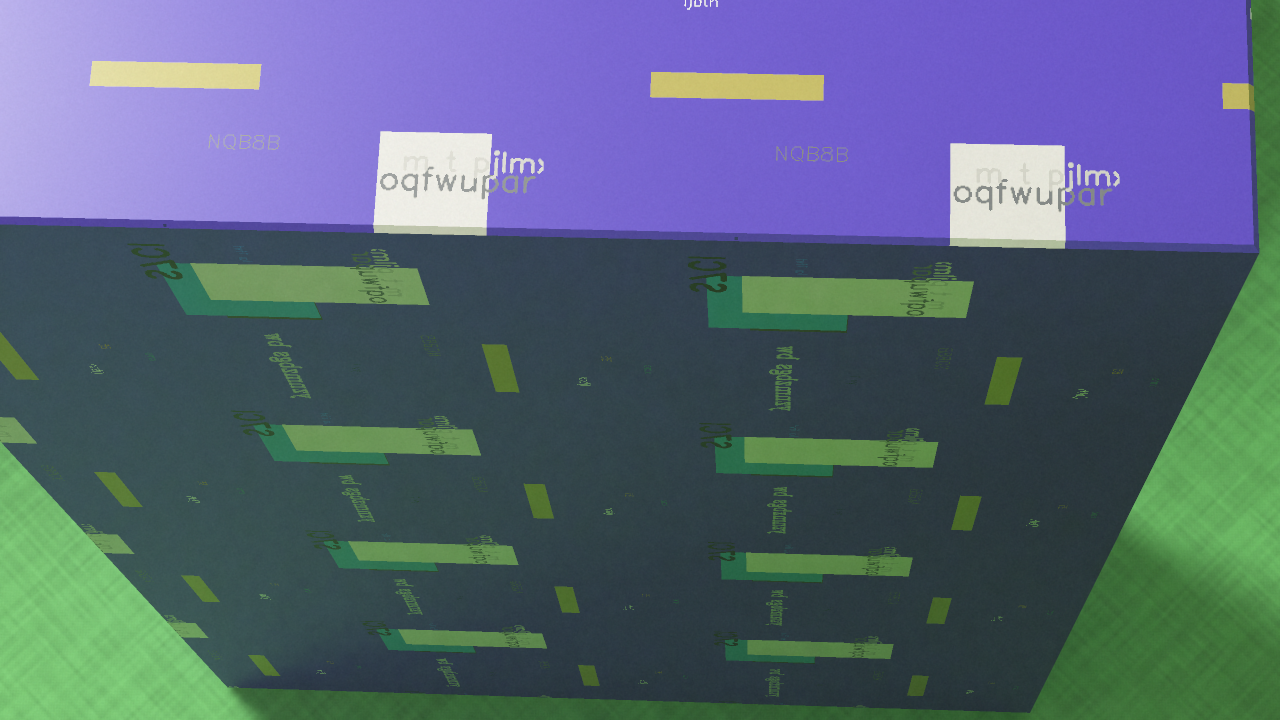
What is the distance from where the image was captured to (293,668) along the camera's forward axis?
608mm

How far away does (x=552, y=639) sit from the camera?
56.9cm

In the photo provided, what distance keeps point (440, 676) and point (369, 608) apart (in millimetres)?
67

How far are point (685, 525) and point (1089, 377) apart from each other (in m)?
0.11

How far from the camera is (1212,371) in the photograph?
2.124 ft

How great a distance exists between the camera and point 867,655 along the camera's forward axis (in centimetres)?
57.1

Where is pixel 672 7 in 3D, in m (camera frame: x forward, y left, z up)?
(0.352, -0.004, 0.046)

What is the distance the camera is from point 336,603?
0.55 m

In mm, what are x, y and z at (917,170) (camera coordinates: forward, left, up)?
(343, -35, 24)

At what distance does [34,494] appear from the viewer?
0.65 meters

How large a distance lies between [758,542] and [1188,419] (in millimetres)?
194

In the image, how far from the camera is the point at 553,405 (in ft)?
1.35

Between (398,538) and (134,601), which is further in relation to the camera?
(134,601)

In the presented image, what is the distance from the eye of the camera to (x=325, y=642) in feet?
1.90

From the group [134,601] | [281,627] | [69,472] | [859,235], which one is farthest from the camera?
[134,601]

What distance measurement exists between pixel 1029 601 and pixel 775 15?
0.656 ft

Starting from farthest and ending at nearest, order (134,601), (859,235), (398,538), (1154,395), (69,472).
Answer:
(134,601) > (398,538) > (69,472) > (1154,395) > (859,235)

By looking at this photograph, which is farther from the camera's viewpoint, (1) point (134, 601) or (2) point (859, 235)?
(1) point (134, 601)

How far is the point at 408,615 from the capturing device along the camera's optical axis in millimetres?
552

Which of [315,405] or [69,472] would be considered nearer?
[315,405]

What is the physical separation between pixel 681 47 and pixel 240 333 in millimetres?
80

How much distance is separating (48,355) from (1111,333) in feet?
0.51

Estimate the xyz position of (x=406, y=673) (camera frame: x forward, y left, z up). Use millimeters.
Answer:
(608, 52, -70)
